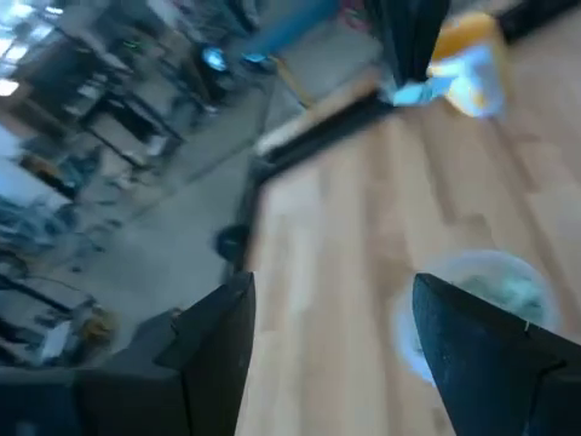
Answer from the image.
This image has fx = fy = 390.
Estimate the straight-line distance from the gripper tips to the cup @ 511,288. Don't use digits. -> Two hundred six millimetres
